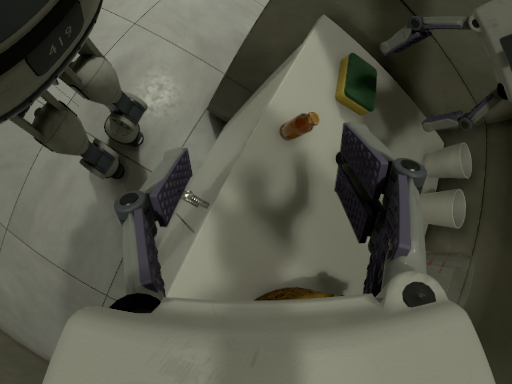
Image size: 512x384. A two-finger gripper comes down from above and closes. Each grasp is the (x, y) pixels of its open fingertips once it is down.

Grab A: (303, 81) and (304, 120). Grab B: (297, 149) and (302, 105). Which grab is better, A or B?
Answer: B

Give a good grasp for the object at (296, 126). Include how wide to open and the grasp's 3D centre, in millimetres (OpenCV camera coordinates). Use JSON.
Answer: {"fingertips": [[290, 110], [307, 142]], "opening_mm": 46, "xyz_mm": [55, -83, 303]}

